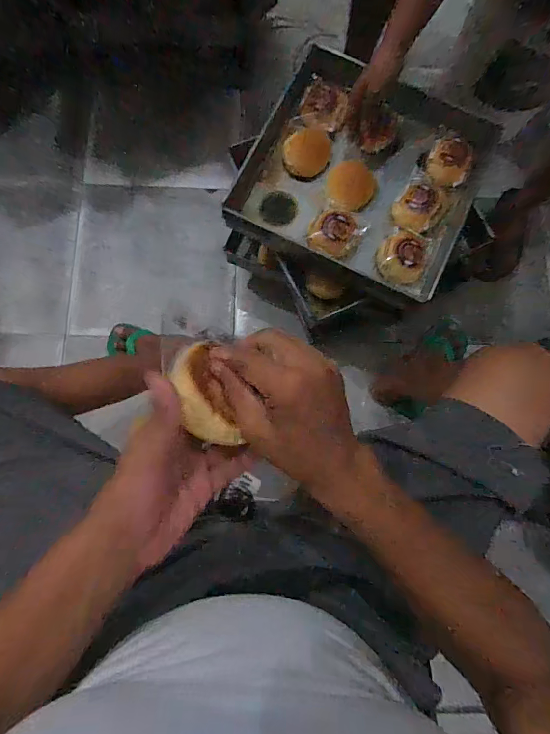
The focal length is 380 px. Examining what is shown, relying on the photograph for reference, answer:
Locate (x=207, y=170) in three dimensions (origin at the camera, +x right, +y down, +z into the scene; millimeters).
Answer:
(-192, -559, 1091)

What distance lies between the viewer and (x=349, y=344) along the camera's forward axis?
2.939ft

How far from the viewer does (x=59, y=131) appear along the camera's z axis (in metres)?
1.00

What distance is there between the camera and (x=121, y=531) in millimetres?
276

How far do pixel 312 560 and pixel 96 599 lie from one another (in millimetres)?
198

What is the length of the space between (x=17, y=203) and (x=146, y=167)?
1.135ft

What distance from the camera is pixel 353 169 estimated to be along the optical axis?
793 mm

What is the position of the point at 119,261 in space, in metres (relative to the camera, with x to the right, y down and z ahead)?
(-0.397, -0.270, 0.978)

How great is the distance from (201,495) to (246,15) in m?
1.18

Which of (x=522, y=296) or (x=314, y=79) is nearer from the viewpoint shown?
(x=314, y=79)

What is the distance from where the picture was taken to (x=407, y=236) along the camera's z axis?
0.72 metres

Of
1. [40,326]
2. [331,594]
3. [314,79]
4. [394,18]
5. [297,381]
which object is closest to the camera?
[297,381]

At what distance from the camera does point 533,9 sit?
2.696 ft

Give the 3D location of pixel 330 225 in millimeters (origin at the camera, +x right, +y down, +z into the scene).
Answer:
(104, -267, 724)

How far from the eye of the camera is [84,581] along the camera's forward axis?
266mm

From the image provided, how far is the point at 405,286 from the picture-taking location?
727mm

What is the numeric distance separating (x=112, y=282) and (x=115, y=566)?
2.741ft

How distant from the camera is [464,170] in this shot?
753mm

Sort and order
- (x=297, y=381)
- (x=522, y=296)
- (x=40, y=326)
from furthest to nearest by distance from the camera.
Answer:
(x=522, y=296) > (x=40, y=326) > (x=297, y=381)

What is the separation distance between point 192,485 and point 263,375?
4.54 inches

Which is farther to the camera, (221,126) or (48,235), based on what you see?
(221,126)

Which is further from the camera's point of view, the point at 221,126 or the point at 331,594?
the point at 221,126

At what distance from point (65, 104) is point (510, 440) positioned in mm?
1236
